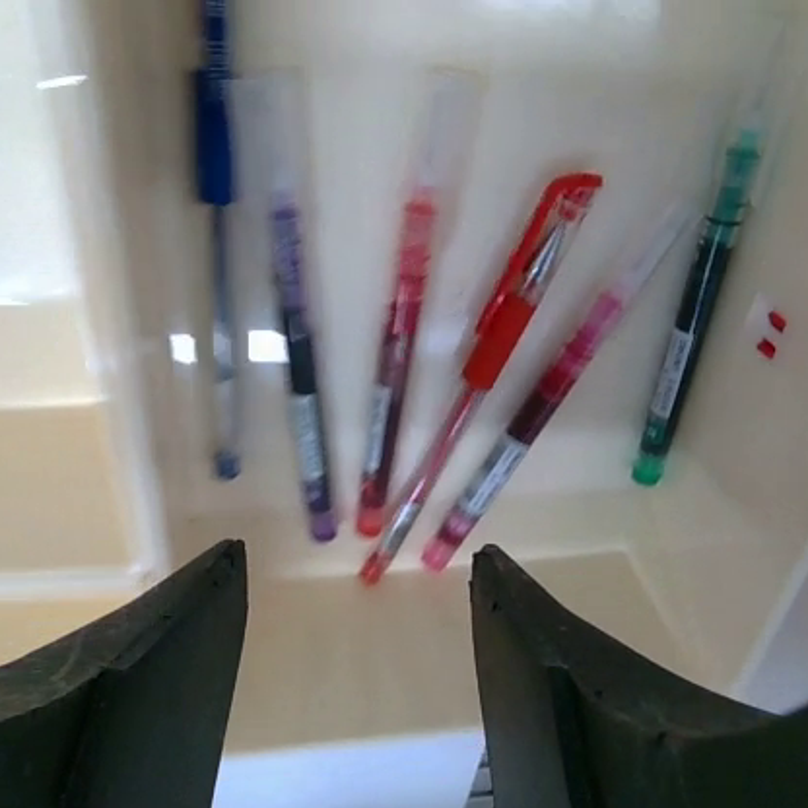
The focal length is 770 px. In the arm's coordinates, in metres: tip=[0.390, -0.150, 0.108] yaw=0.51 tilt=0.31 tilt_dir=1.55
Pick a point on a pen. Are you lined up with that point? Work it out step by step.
Pen: pixel (531, 418)
Where the gripper would land: (321, 363)
Error right in the picture ≈ 0.063 m
Error up in the picture ≈ -0.024 m
Picture right, in the arm's axes = (cos(yaw), sin(yaw)) = (cos(0.51), sin(0.51)) = (0.873, 0.488)
Picture up, in the arm's axes = (-sin(yaw), cos(yaw)) = (-0.488, 0.873)
Move = error right · picture right + error up · picture up = 0.063 · (0.873, 0.488) + (-0.024) · (-0.488, 0.873) = (0.067, 0.010) m
Goal = tip + move = (0.390, -0.150) + (0.067, 0.010) = (0.457, -0.140) m
Length of the move = √(0.067² + 0.010²) = 0.068 m
Lined up (within 0.02 m)? 0.068 ≥ 0.02, so no
